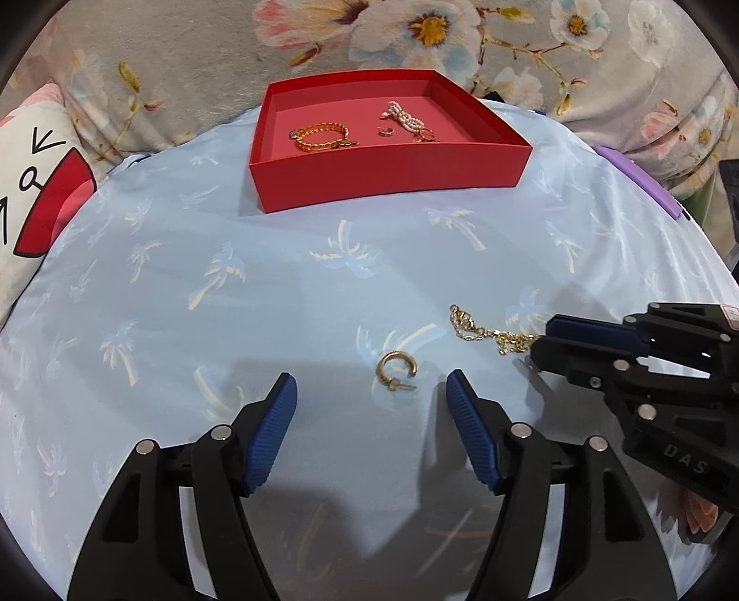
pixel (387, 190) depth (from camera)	21.9 cm.
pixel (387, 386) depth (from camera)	12.5 cm.
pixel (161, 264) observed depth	17.6 cm.
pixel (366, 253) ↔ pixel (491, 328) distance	8.9 cm.
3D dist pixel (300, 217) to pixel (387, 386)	14.4 cm.
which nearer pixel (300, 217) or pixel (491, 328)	Pixel (491, 328).
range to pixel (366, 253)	17.9 cm.
